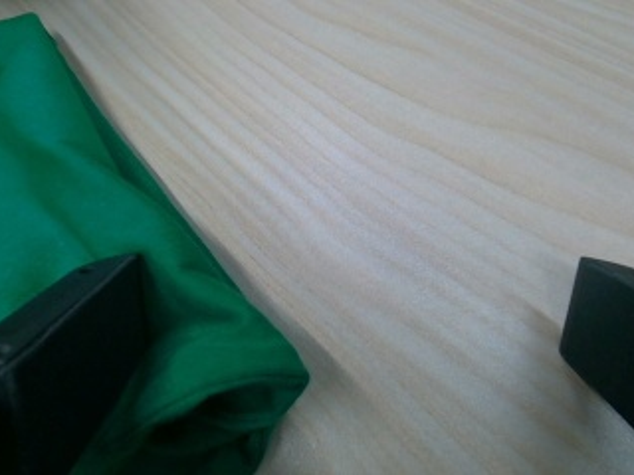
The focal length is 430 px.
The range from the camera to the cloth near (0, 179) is 114 millimetres.
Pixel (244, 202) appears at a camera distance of 122 millimetres.
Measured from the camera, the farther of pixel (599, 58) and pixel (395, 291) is pixel (599, 58).
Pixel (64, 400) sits 62 millimetres from the camera.
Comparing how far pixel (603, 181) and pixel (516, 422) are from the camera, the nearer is pixel (516, 422).
